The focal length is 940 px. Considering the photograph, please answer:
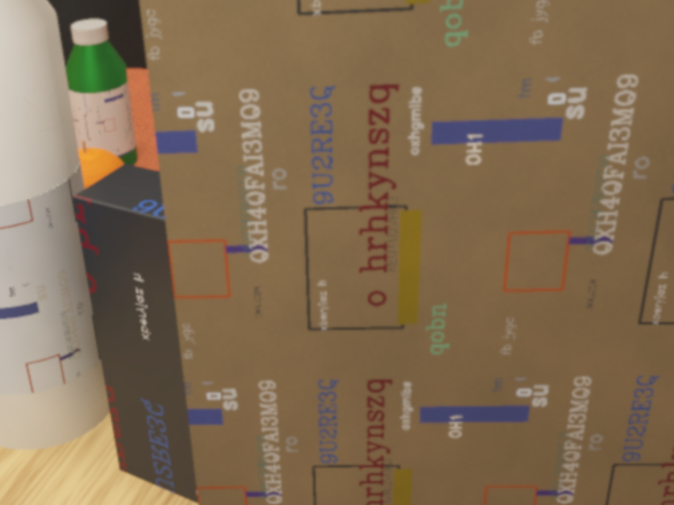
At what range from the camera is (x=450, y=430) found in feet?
0.88

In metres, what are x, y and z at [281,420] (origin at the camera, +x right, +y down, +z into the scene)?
(-0.016, 0.047, 0.264)

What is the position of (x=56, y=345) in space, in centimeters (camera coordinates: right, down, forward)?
(-15.0, 5.0, 49.3)

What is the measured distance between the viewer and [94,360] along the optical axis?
0.52 metres

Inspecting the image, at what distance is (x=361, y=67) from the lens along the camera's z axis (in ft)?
0.70

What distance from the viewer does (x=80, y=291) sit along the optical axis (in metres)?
0.49

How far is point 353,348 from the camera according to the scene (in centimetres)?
25.2

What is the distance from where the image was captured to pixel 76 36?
0.78 meters

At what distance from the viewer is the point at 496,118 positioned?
22.0 centimetres

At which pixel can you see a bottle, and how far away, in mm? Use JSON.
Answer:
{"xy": [100, 92], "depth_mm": 792}

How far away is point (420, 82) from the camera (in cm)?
21.5
